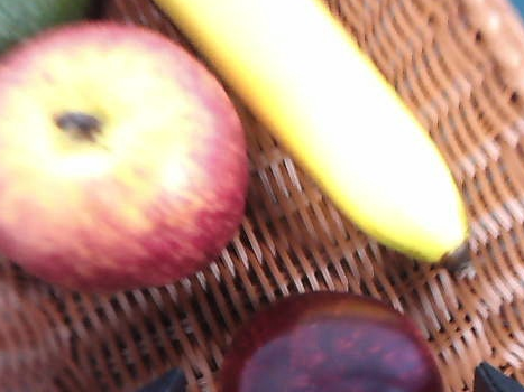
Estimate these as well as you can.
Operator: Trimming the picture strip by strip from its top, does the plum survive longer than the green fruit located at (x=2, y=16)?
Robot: yes
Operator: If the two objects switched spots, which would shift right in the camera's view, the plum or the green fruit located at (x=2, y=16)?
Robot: the green fruit
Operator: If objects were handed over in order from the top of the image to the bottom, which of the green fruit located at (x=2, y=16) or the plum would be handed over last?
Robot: the plum
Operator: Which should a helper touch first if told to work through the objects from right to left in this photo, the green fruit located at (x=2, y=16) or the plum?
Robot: the plum
